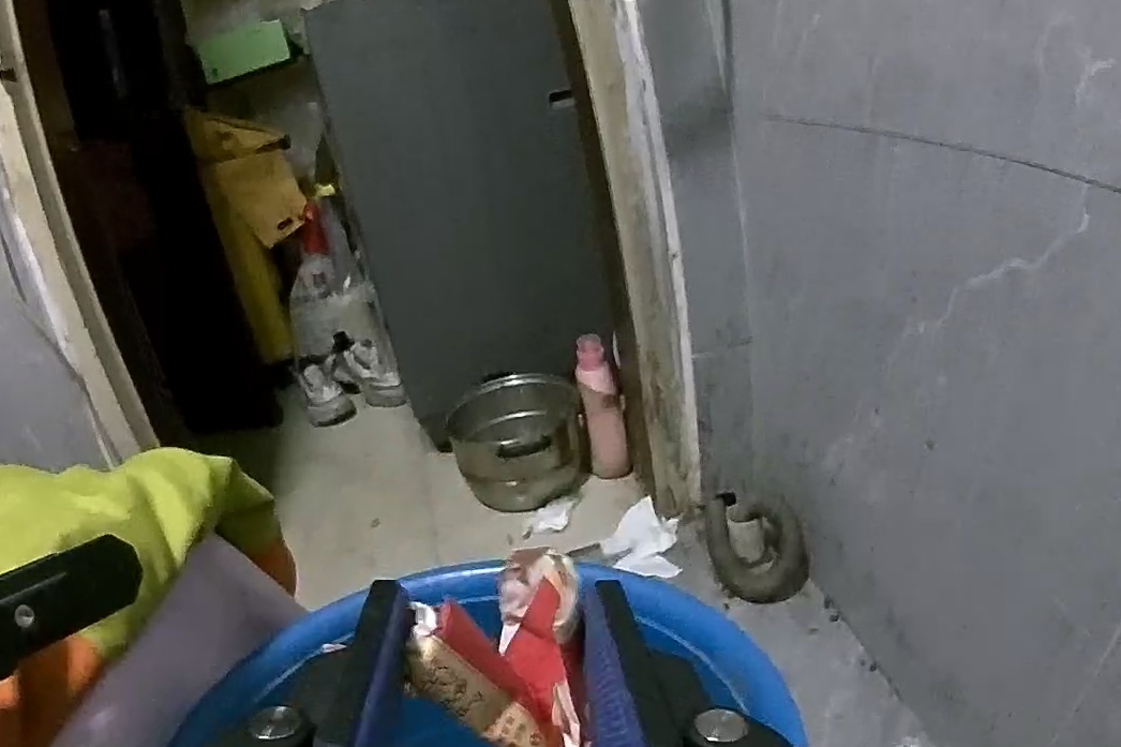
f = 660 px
For a two-finger grasp, how wide is the metal pot at pixel (519,432)?
[1] 0.212 m
[2] 0.072 m
[3] 0.123 m
Answer: 1
